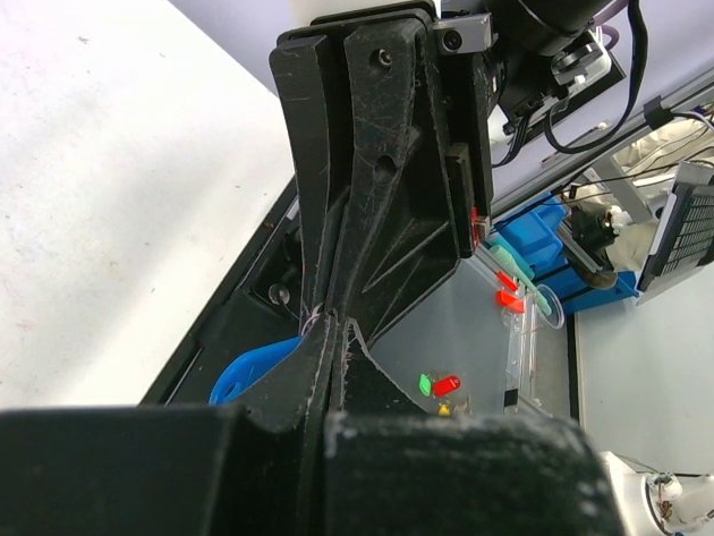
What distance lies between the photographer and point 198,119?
62.5 centimetres

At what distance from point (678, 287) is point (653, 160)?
1235 millimetres

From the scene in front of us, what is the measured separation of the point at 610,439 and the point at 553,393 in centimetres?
35.0

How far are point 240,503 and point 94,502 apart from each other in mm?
15

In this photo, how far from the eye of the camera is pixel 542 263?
3.605ft

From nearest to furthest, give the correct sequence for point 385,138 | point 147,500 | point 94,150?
point 147,500
point 385,138
point 94,150

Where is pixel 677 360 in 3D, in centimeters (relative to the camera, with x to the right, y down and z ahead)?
(155.7, 45.1, 214.7)

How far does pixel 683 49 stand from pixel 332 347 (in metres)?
0.705

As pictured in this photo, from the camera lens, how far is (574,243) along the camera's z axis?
4.385 ft

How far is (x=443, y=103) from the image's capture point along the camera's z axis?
0.158 meters

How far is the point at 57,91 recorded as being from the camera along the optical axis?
0.512 metres

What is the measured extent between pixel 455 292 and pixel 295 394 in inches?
30.69

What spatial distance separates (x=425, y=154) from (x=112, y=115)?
523 millimetres

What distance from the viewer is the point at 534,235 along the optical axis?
1055 mm

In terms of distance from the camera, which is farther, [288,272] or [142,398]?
[288,272]

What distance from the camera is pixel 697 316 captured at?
2190 millimetres

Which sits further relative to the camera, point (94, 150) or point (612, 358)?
point (612, 358)

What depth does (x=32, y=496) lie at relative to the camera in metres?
0.030

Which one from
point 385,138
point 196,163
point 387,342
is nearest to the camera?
point 385,138

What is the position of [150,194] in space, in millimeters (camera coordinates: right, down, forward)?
(-248, -88, 531)

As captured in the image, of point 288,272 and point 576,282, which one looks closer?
point 288,272

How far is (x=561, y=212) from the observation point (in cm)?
113.4

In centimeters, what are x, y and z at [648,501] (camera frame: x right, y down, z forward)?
(53.4, 42.7, 80.4)
